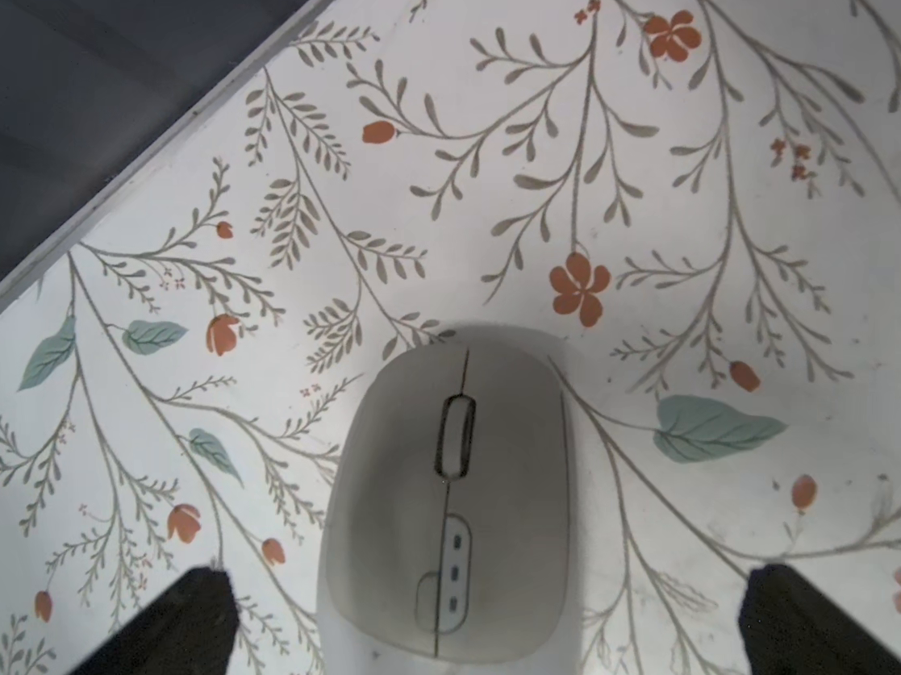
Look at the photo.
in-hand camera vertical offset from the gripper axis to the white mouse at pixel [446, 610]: down 0.028 m
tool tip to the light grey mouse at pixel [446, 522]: 0.033 m
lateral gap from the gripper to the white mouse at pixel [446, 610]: left 0.008 m
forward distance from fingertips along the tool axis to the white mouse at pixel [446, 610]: 0.015 m
